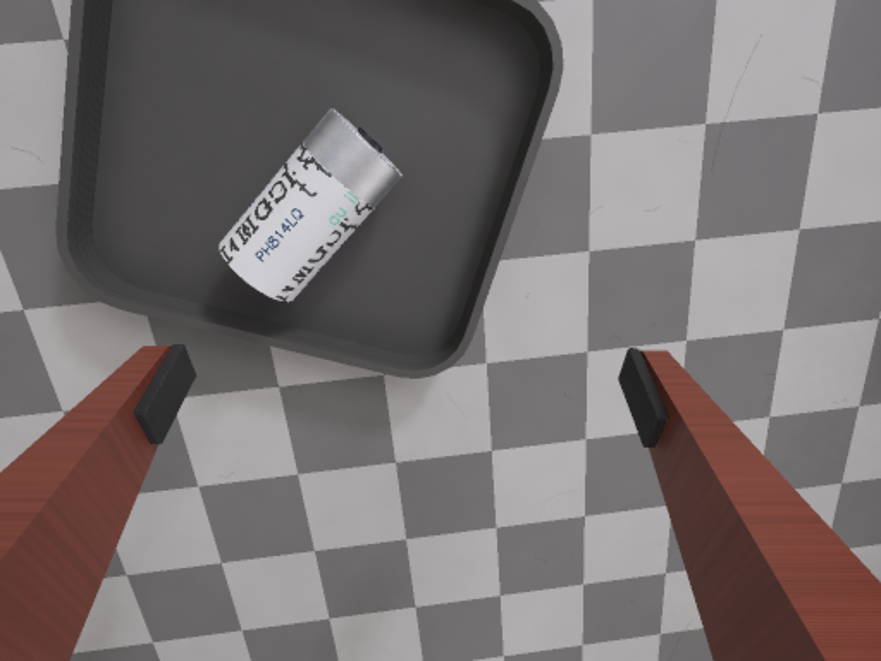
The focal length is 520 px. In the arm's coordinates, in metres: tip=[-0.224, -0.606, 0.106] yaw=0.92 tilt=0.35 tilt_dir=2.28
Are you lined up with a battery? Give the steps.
Battery: at (308, 209)
Going straight down, the gripper lands at: (403, 284)
Offset right in the image ≈ -0.025 m
Offset up in the image ≈ 0.028 m
Image right, in the arm's axes = (cos(yaw), sin(yaw)) = (cos(0.92), sin(0.92)) = (0.606, 0.796)
Image up, in the arm's axes = (-sin(yaw), cos(yaw)) = (-0.796, 0.606)
Move = offset right · image right + offset up · image up = -0.025 · (0.606, 0.796) + 0.028 · (-0.796, 0.606) = (-0.037, -0.003) m
Target = tip + move = (-0.224, -0.606) + (-0.037, -0.003) = (-0.261, -0.609) m
Length of the move = √((-0.037)² + (-0.003)²) = 0.037 m
Lined up (within 0.02 m)? 0.037 ≥ 0.02, so no
